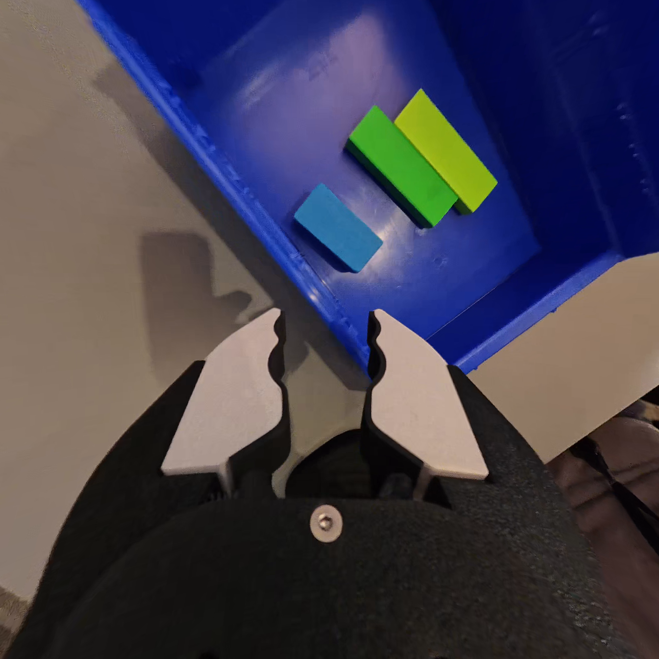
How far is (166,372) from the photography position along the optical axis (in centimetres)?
23.4

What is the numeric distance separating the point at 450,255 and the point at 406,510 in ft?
0.768

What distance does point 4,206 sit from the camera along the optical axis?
0.190 metres

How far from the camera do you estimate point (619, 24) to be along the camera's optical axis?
0.139 m

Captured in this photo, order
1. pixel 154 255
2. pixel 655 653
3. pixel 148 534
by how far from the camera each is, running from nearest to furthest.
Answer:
pixel 148 534 → pixel 154 255 → pixel 655 653

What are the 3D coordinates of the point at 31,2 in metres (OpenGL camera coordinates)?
(-0.180, 0.197, -0.166)

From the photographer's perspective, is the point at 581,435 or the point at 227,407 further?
the point at 581,435

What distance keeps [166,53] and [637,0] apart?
0.789ft

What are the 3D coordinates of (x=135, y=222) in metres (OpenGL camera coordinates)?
(-0.142, 0.078, -0.203)

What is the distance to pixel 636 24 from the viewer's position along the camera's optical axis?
0.135 m

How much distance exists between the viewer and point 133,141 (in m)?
0.191

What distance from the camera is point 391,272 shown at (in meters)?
0.240

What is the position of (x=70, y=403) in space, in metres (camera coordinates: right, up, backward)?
(-0.214, -0.061, -0.228)

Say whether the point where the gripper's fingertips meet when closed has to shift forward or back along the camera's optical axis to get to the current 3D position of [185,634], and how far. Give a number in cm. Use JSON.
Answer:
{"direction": "back", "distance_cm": 10.7}

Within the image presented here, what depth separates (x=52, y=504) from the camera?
24.8 cm

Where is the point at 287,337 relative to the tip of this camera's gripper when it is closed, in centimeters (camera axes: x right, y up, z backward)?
(-3.6, -1.5, -9.7)

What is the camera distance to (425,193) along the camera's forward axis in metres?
0.210

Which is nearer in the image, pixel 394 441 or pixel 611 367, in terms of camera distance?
pixel 394 441

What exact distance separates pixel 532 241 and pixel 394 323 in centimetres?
22.0

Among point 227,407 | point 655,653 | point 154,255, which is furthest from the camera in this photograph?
point 655,653

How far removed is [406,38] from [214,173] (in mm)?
195

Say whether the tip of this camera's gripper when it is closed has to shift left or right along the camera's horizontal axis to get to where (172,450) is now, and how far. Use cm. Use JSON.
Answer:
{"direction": "left", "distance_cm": 3.6}

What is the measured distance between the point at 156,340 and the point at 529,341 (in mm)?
346

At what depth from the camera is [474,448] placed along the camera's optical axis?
0.067 metres

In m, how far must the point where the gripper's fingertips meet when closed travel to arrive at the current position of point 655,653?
0.426

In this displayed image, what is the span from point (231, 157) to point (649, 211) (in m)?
0.283

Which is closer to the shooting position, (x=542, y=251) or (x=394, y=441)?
(x=394, y=441)
